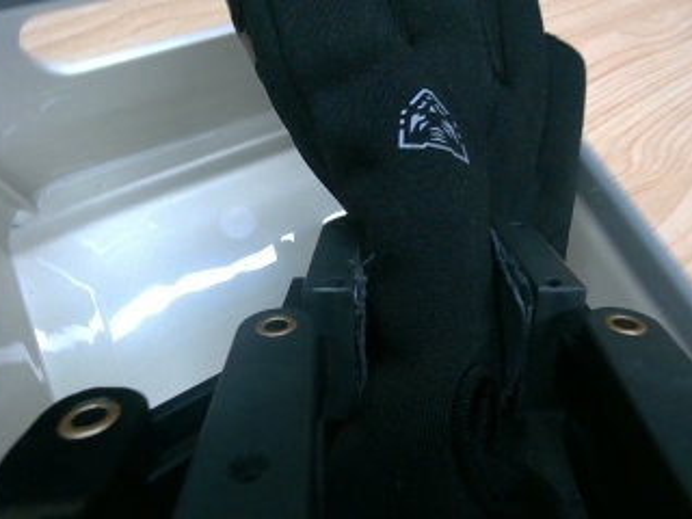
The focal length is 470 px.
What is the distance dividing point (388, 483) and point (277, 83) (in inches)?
3.30

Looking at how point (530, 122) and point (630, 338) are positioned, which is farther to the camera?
point (530, 122)

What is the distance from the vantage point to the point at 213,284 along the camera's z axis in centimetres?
20.7

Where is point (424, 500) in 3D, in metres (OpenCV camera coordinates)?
(0.014, 0.043, 0.081)

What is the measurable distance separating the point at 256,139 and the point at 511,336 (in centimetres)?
17.9

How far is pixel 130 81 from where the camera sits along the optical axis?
19.5 cm

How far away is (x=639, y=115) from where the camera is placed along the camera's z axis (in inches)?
10.17

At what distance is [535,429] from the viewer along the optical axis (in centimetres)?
8.6

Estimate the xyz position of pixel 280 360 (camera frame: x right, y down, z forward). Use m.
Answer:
(-0.009, 0.014, 0.068)

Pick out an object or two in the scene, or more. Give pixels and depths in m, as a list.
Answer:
- small white logo (431, 124): 0.095 m
- glove (420, 163): 0.093 m

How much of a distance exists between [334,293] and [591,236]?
0.319 ft

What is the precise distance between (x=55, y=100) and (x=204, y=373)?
0.390 ft

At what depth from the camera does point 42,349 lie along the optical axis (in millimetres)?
196

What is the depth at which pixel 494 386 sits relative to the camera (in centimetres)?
8.6

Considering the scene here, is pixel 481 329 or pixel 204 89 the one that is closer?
pixel 481 329

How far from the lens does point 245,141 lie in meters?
0.231

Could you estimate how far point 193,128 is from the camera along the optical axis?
0.223 m

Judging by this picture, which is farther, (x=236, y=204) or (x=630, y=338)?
(x=236, y=204)
